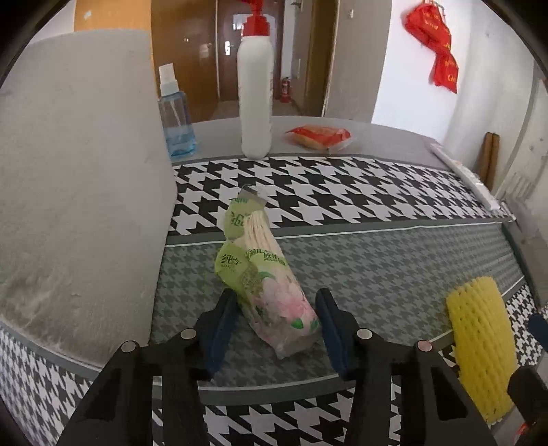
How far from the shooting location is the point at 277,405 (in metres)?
0.087

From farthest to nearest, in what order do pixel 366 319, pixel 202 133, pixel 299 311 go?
pixel 202 133 → pixel 366 319 → pixel 299 311

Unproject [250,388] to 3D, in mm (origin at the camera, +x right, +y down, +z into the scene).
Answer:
(-14, 81, 93)

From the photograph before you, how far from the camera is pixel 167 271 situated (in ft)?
0.451

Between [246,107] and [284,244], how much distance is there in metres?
0.148

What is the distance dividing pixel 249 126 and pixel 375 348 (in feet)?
0.730

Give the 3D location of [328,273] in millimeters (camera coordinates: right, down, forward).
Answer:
(37, 24, 142)

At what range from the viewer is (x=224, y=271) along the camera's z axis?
11.5 cm

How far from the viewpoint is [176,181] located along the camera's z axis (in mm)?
207

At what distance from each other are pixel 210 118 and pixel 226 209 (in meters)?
2.756

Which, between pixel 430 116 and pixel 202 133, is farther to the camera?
pixel 430 116

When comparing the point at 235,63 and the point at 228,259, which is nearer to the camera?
the point at 228,259

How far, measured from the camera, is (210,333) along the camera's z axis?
7.9 centimetres

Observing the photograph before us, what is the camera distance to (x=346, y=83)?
120.6 centimetres

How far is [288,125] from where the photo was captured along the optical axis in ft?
1.016

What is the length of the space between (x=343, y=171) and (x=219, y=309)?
20.5cm

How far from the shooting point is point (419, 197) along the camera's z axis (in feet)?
0.685

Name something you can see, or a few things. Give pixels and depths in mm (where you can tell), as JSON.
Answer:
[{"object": "white pump bottle", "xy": [255, 103], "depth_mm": 183}, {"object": "blue spray bottle", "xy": [175, 113], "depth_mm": 200}, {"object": "grey felt-like box wall", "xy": [75, 206]}, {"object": "red snack packet", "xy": [320, 136], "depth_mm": 244}]
